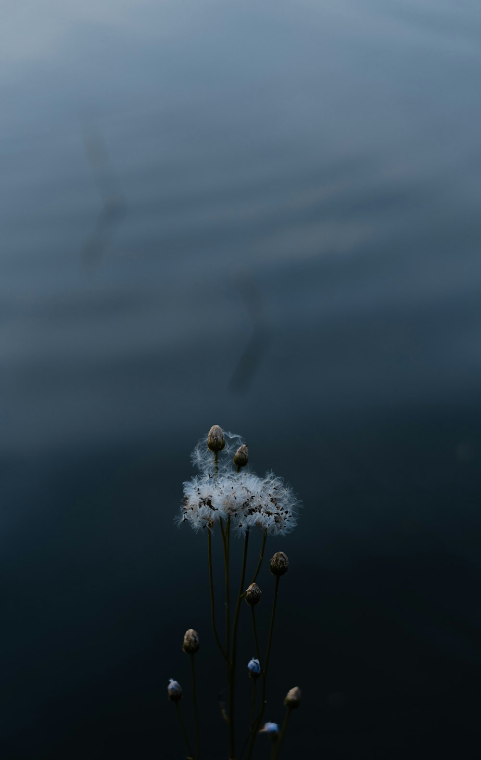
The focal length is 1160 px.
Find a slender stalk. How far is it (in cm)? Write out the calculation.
Location: (227, 587)
Opposite edges: (227, 518), (227, 655)
Size in pixels = 655 − 518 = 137 px
Real size ≈ 7.3 cm
Distance from the camera = focal length × real size / size in pixels = 1160 × 7.3 / 137 = 61.8 cm
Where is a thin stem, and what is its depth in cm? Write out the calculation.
Location: (212, 597)
Opposite edges: (208, 528), (224, 659)
Size in pixels = √((224 − 208)² + (659 − 528)²) = 132 px
Real size ≈ 6.9 cm
Distance from the camera = focal length × real size / size in pixels = 1160 × 6.9 / 132 = 60.6 cm
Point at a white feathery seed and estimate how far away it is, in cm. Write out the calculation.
Location: (235, 495)
Opposite edges: (191, 478), (296, 517)
Size in pixels = √((296 − 191)² + (517 − 478)²) = 112 px
Real size ≈ 6.0 cm
Distance from the camera = focal length × real size / size in pixels = 1160 × 6.0 / 112 = 62.1 cm
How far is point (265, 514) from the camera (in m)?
0.62
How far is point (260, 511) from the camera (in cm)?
61.5
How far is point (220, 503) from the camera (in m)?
0.61
